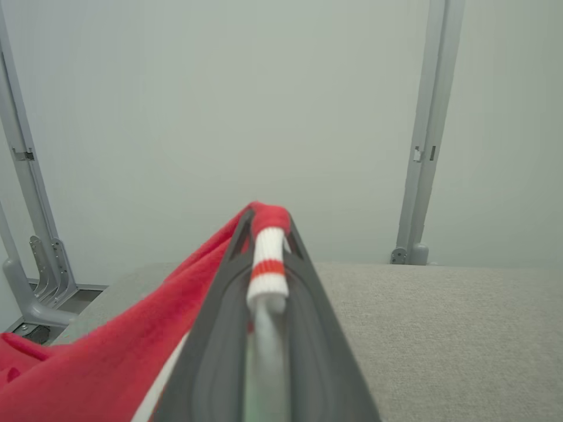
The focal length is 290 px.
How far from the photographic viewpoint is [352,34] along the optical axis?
0.60 m

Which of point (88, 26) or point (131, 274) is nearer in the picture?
point (131, 274)

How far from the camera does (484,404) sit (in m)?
0.25

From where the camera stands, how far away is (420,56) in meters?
0.61

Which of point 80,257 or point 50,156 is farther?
point 80,257

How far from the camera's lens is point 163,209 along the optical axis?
0.75 m

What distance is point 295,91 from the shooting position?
63.8 cm

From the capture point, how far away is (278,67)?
0.62m

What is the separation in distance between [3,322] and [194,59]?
798mm

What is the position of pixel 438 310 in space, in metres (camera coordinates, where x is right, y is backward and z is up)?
(0.189, -0.362, -0.120)

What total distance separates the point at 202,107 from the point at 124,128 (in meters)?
0.20

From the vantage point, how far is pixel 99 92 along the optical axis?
63.8cm

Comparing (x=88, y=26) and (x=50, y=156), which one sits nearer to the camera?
(x=88, y=26)

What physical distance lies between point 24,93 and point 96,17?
271mm

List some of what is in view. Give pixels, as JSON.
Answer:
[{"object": "red cloth", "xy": [105, 363]}]

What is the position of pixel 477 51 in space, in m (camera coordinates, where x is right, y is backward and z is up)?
(0.410, -0.611, 0.335)

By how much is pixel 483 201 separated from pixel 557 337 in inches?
19.01

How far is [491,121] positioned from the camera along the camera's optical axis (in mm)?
661
